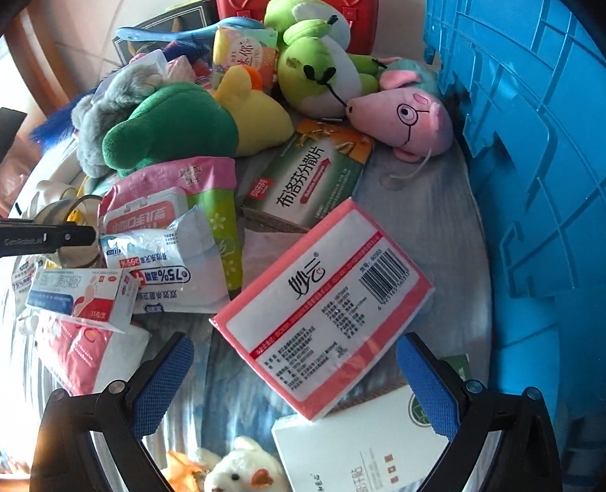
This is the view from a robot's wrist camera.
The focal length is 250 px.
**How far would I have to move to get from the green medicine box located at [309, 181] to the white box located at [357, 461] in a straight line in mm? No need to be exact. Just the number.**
223

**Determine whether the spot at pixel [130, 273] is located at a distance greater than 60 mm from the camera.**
Yes.

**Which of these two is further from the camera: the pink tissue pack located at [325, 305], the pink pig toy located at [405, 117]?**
pink pig toy

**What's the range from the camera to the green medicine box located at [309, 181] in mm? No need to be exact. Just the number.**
220

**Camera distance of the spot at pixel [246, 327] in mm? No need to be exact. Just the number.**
126

